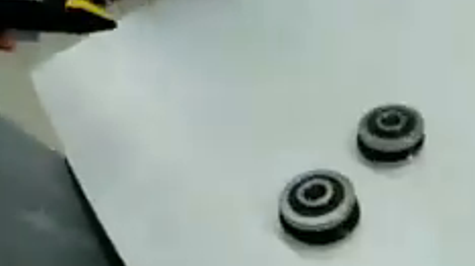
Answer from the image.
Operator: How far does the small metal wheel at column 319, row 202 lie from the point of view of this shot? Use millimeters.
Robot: The depth is 311 millimeters.
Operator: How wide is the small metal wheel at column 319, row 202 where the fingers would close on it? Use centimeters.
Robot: My estimate is 5.8 centimeters.
